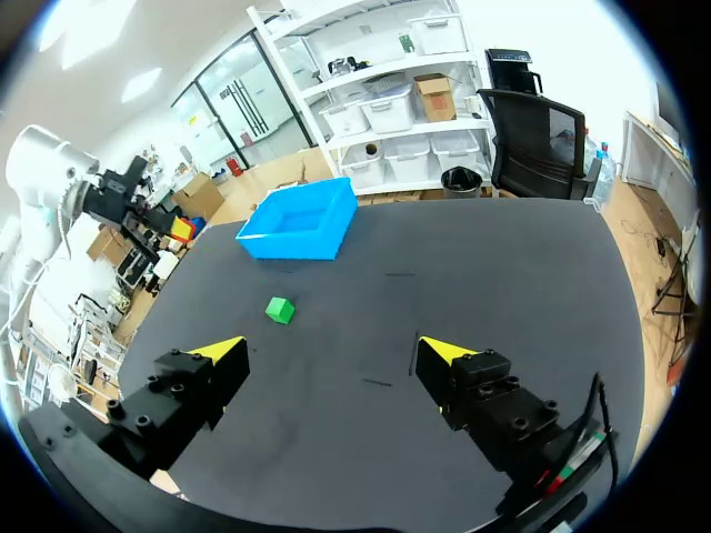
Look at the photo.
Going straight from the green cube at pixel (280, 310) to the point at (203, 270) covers 0.39 metres.
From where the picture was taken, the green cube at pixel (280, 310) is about 0.35 metres away.
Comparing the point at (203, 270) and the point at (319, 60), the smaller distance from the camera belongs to the point at (203, 270).
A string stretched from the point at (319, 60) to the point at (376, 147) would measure 0.79 metres.
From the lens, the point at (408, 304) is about 0.30 metres away.
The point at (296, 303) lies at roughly 0.38 metres from the camera.
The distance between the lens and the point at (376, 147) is 1.35 metres.
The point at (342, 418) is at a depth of 0.23 metres.
